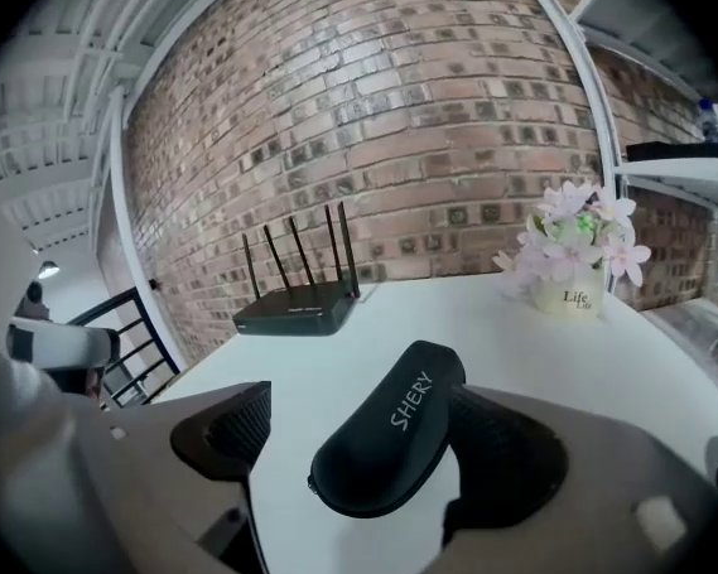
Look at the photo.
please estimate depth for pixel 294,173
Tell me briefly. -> 46.9 centimetres from the camera.
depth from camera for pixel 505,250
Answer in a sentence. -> Pixel 505,250 sits about 38.8 centimetres away.
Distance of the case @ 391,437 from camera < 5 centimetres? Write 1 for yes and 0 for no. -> 0
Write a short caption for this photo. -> Gripper over a black case on a white table
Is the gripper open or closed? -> Open
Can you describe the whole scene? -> A gripper is held over a white table with a black case marked SHERY between its jaws. Behind it are a black router with several upright antennas and a pot of pale pink flowers labelled Life. A brick wall runs along the back, with white ceiling beams and a dark railing off to the left.
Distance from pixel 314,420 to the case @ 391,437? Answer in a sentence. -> I'd say 11.7 centimetres.
